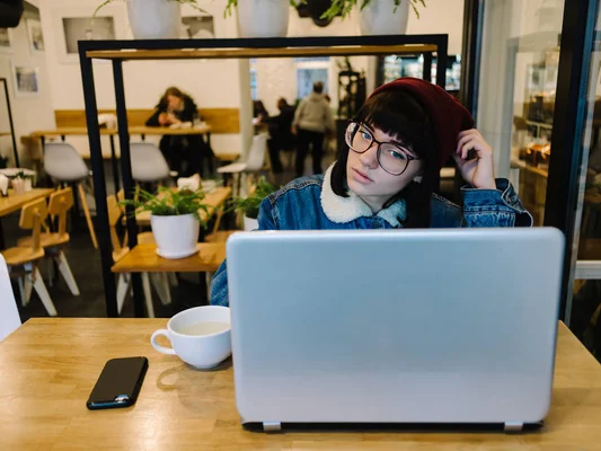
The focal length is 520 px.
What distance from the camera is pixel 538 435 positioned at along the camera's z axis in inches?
28.4

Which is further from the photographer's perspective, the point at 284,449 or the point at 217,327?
the point at 217,327

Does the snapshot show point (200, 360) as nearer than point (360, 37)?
Yes

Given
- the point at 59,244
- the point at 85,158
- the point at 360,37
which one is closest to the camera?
the point at 360,37

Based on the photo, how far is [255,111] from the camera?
9.54 metres

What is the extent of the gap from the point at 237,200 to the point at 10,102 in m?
5.55

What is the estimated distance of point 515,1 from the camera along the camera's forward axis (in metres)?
2.11

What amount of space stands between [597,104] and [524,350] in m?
0.95

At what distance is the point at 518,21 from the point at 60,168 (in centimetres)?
409

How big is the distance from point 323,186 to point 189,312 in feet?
1.49

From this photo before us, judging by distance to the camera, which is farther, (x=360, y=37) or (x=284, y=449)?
(x=360, y=37)

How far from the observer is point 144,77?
222 inches

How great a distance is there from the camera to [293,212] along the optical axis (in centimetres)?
129

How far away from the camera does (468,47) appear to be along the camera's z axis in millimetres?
2424

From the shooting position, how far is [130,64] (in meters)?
5.63

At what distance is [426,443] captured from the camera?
72 centimetres

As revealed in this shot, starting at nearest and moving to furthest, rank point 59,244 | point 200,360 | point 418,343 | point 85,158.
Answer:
point 418,343, point 200,360, point 59,244, point 85,158

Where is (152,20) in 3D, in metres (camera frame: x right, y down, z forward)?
(-0.49, -0.68, 1.73)

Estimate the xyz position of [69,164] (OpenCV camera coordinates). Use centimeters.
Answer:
(-210, -56, 477)

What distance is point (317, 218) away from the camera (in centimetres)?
128

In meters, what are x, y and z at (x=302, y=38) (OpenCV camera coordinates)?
(0.01, -0.60, 1.67)

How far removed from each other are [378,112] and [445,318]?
20.0 inches

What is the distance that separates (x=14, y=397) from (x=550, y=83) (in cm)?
166
